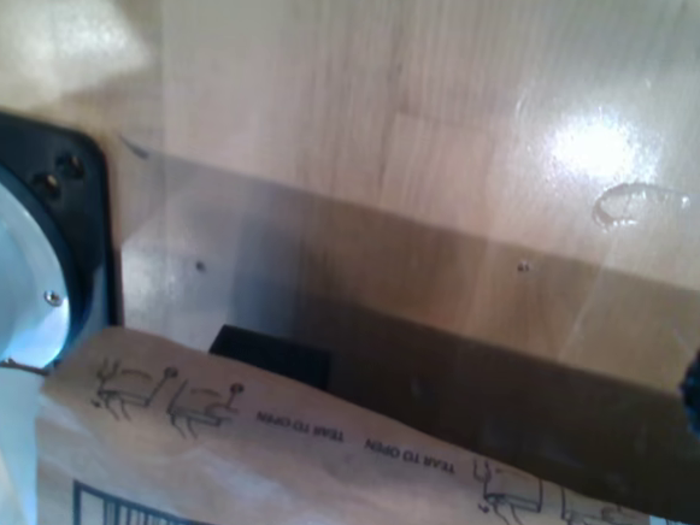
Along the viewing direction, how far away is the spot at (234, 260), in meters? Approximately 0.30 m
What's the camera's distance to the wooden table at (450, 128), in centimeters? Approximately 25 cm
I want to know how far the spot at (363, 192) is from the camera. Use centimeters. Approximately 27 cm
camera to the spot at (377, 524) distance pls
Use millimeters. Approximately 206 mm
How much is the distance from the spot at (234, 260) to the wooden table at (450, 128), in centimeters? Approximately 11 cm
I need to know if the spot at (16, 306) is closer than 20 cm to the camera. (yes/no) No
